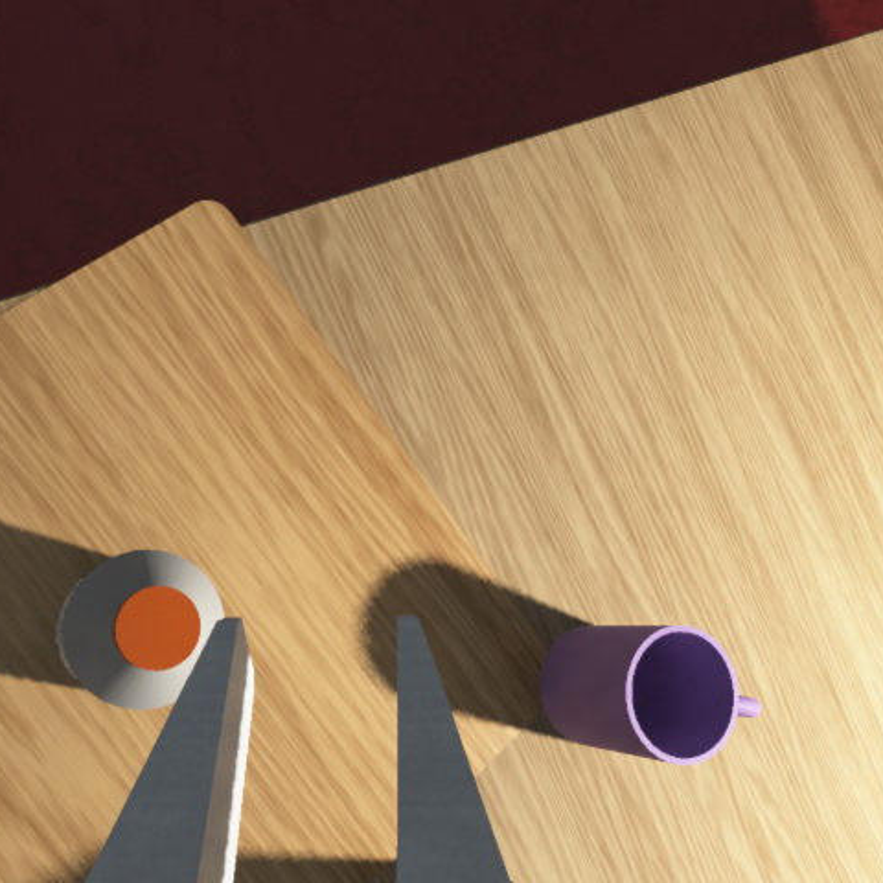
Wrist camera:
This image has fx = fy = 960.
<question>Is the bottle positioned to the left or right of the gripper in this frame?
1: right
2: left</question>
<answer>2</answer>
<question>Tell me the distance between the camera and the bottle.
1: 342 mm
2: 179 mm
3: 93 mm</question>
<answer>1</answer>
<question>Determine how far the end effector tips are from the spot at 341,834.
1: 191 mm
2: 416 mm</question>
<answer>2</answer>
